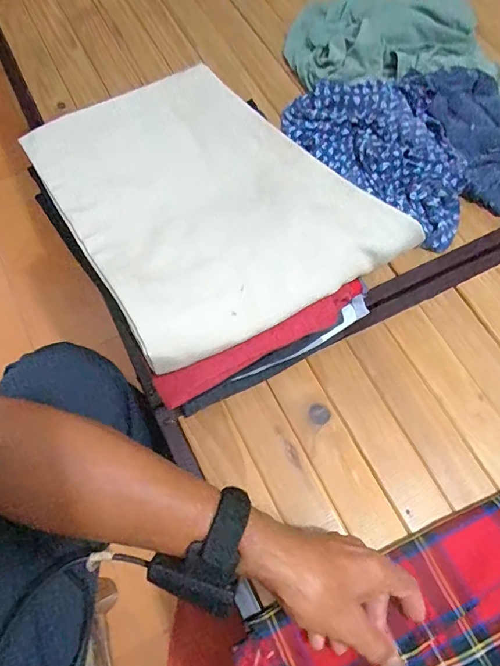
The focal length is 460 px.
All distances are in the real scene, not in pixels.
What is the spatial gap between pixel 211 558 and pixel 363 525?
179 mm

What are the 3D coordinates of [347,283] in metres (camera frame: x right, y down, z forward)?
(0.089, -0.045, 0.418)

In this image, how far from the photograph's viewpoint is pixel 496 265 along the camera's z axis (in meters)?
0.55

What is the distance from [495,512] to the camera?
16.67 inches

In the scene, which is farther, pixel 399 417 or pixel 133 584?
pixel 133 584

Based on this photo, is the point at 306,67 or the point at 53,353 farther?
the point at 306,67

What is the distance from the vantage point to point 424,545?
1.358ft

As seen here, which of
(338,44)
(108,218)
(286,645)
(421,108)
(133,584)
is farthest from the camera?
(133,584)

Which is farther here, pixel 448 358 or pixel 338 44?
pixel 338 44

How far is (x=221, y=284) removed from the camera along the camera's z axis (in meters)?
0.39

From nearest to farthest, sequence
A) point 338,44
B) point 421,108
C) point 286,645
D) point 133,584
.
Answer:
point 286,645
point 421,108
point 338,44
point 133,584

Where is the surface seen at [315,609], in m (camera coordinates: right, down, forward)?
(0.045, 0.191, 0.317)

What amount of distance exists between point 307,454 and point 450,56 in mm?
598

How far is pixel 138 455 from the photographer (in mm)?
324

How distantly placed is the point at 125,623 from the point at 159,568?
0.49 metres

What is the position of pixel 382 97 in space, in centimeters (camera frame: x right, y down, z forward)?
(17.5, -30.9, 60.5)

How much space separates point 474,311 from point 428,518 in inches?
9.37

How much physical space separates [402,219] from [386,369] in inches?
6.27

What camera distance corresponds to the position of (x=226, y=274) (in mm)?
397

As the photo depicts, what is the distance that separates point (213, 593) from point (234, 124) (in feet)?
1.49

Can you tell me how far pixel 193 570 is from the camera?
35.2 cm

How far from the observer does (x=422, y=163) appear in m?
0.58

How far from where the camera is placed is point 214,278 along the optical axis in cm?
39.3
